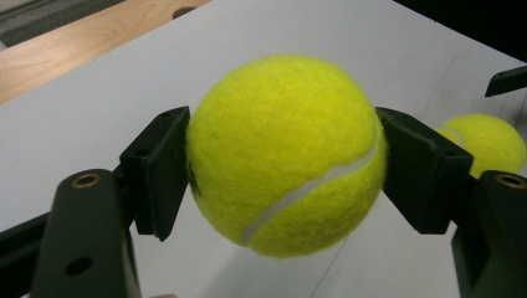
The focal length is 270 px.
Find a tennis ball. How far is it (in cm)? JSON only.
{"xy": [286, 145], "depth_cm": 5.7}
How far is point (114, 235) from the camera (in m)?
0.056
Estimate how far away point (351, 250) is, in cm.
20.7
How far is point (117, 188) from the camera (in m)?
0.072
